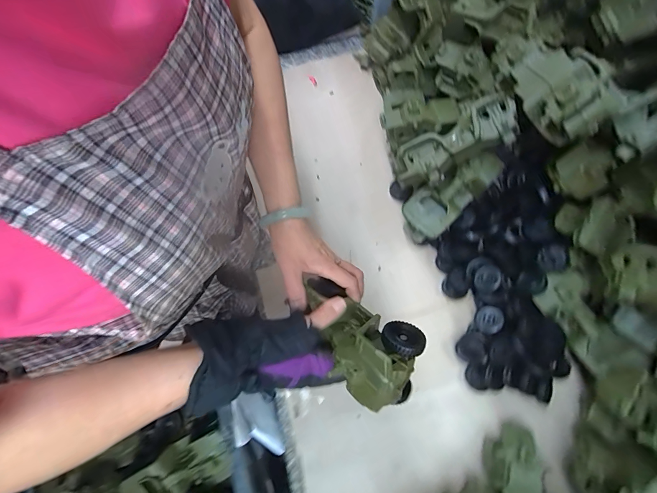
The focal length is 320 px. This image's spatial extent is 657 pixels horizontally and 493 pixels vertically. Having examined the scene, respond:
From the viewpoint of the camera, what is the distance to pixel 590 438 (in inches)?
18.40

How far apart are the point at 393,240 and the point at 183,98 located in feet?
1.532

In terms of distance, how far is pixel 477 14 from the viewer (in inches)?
19.51

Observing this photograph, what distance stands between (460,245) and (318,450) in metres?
0.413

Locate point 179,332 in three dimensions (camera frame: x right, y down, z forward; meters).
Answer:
(-0.238, 0.137, 0.510)

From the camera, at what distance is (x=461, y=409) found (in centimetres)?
52.1

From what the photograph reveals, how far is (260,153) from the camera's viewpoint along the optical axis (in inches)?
14.89

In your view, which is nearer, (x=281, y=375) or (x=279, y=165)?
(x=281, y=375)

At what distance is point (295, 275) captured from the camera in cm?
36.9

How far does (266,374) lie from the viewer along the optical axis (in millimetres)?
309

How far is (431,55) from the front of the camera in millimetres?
610

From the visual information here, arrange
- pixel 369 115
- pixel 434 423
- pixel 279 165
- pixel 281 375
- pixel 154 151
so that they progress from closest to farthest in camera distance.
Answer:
1. pixel 154 151
2. pixel 281 375
3. pixel 279 165
4. pixel 434 423
5. pixel 369 115

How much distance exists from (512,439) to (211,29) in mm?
611

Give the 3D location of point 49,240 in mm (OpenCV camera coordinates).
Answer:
(-135, -3, 154)

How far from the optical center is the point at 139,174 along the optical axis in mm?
185

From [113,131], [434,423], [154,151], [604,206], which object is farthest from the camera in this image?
[434,423]

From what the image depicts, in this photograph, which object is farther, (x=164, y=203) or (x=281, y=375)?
(x=281, y=375)

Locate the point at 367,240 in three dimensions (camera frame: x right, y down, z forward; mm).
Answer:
(75, -12, 606)

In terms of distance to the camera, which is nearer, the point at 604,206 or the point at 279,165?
the point at 279,165

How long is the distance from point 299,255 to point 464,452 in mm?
429

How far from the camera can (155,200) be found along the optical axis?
19.9 centimetres

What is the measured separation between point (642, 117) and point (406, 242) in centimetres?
35.3
